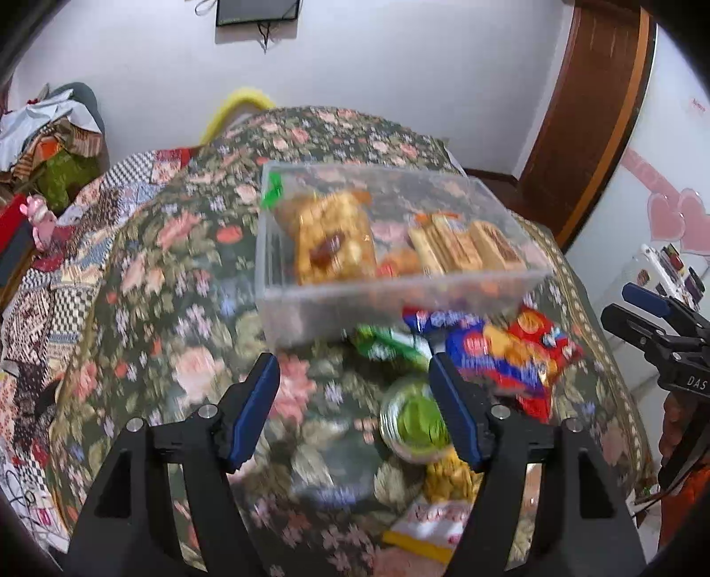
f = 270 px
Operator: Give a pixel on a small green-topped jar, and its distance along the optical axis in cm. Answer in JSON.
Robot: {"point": [415, 420], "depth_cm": 14.6}
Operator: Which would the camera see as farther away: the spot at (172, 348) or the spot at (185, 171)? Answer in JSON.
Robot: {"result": "spot at (185, 171)"}
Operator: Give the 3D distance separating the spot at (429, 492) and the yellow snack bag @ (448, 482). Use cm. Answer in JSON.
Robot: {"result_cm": 1.4}
